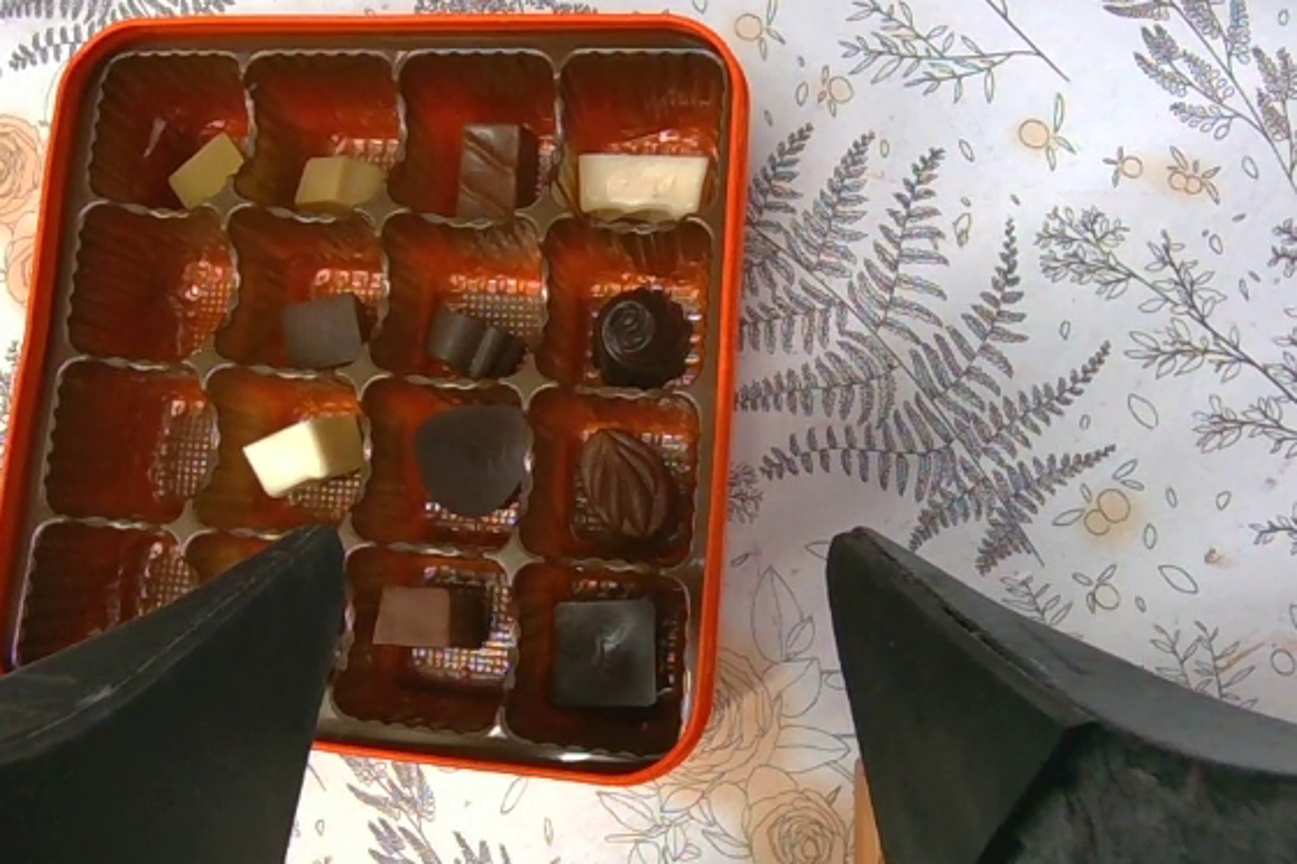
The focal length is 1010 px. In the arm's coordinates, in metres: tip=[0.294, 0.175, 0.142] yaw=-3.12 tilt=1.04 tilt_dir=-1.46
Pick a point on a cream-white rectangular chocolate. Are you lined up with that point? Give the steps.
Cream-white rectangular chocolate: pixel (309, 452)
Spot straight below the gripper: (647, 565)
Offset right in the image ≈ -0.091 m
Offset up in the image ≈ 0.031 m
Image right, in the arm's axes = (cos(yaw), sin(yaw)) = (cos(-3.12), sin(-3.12)) = (-1.000, -0.022)
Image up, in the arm's axes = (-sin(yaw), cos(yaw)) = (0.022, -1.000)
Move = offset right · image right + offset up · image up = -0.091 · (-1.000, -0.022) + 0.031 · (0.022, -1.000) = (0.092, -0.029) m
Target = tip + move = (0.294, 0.175) + (0.092, -0.029) = (0.386, 0.146) m
Distance to move = √(0.092² + (-0.029)²) = 0.096 m
Lined up (within 0.02 m)? 0.096 ≥ 0.02, so no
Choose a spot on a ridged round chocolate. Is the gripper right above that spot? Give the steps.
Ridged round chocolate: pixel (624, 473)
Spot straight below the gripper: (647, 565)
Offset right in the image ≈ -0.009 m
Offset up in the image ≈ 0.026 m
Image right, in the arm's axes = (cos(yaw), sin(yaw)) = (cos(-3.12), sin(-3.12)) = (-1.000, -0.022)
Image up, in the arm's axes = (-sin(yaw), cos(yaw)) = (0.022, -1.000)
Move = offset right · image right + offset up · image up = -0.009 · (-1.000, -0.022) + 0.026 · (0.022, -1.000) = (0.010, -0.026) m
Target = tip + move = (0.294, 0.175) + (0.010, -0.026) = (0.304, 0.149) m
Distance to move = √(0.010² + (-0.026)²) = 0.028 m
Lined up (within 0.02 m)? 0.028 ≥ 0.02, so no
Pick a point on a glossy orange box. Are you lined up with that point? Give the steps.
Glossy orange box: pixel (158, 383)
Spot straight below the gripper: (647, 565)
Offset right in the image ≈ -0.139 m
Offset up in the image ≈ 0.052 m
Image right, in the arm's axes = (cos(yaw), sin(yaw)) = (cos(-3.12), sin(-3.12)) = (-1.000, -0.022)
Image up, in the arm's axes = (-sin(yaw), cos(yaw)) = (0.022, -1.000)
Move = offset right · image right + offset up · image up = -0.139 · (-1.000, -0.022) + 0.052 · (0.022, -1.000) = (0.140, -0.049) m
Target = tip + move = (0.294, 0.175) + (0.140, -0.049) = (0.434, 0.126) m
Distance to move = √(0.140² + (-0.049)²) = 0.148 m
Lined up (within 0.02 m)? 0.148 ≥ 0.02, so no
